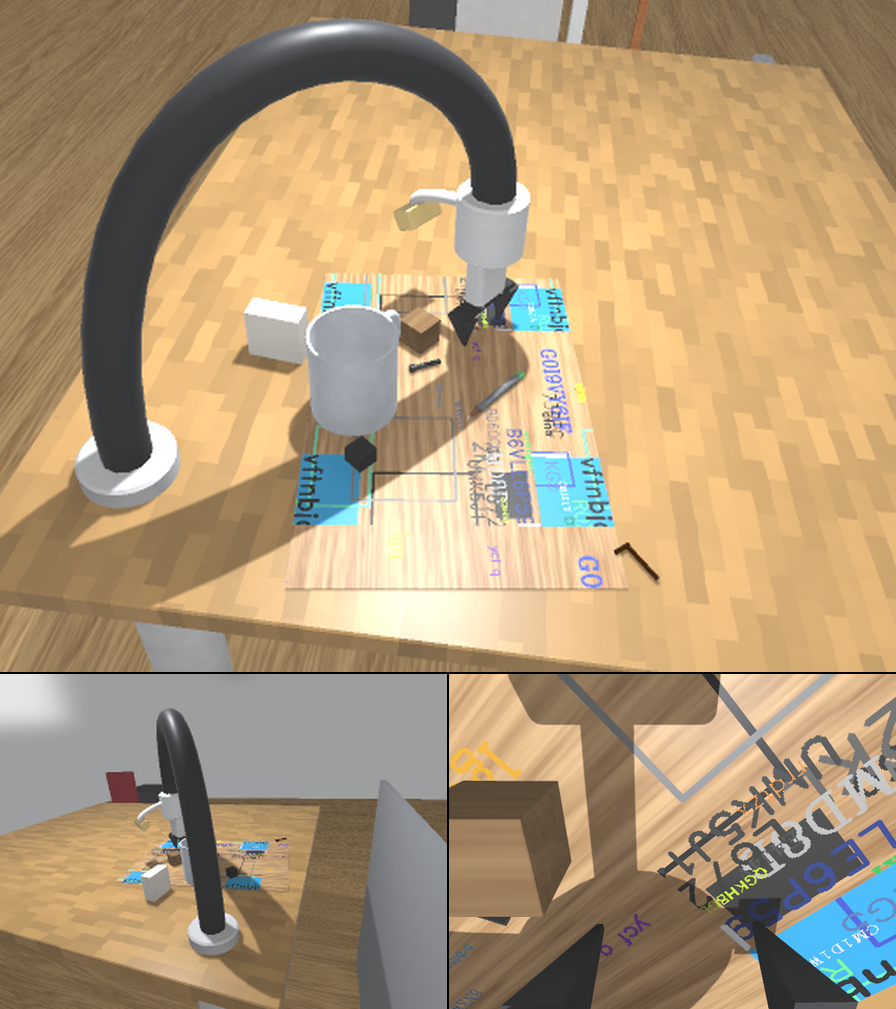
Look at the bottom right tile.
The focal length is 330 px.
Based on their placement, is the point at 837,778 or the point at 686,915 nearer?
the point at 837,778

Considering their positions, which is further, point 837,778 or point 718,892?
point 718,892

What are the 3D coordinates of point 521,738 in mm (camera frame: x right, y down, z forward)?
(-49, -33, 106)

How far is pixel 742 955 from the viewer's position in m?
0.153

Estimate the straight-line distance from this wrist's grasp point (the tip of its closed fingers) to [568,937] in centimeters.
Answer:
5.1

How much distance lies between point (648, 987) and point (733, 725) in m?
0.129

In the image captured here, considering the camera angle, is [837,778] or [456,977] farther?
[456,977]

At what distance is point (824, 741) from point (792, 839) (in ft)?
0.120

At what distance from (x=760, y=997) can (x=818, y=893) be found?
0.224 ft

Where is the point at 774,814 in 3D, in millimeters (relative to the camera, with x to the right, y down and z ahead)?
(37, -10, 119)

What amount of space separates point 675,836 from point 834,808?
0.192ft

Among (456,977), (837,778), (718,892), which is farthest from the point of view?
(456,977)

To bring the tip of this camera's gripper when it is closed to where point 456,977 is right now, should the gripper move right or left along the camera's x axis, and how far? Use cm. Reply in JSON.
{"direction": "left", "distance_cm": 10.8}

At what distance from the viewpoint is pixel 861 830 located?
4.81 inches

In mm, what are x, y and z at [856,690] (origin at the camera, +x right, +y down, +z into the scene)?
(56, -46, 99)

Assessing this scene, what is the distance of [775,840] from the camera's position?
124 millimetres

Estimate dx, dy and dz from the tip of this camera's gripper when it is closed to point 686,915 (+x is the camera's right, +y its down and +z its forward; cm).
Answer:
(0.4, -0.3, 0.5)

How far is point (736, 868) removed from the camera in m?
0.130

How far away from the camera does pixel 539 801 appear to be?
96mm

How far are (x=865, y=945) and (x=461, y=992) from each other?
0.649 feet

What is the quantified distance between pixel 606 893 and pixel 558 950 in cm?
4.2

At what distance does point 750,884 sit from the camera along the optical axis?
0.133 meters

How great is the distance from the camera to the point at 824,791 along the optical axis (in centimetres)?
11.5

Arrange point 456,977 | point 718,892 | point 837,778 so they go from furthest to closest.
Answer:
1. point 456,977
2. point 718,892
3. point 837,778

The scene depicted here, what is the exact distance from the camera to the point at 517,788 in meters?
0.105

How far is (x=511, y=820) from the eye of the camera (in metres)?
0.084
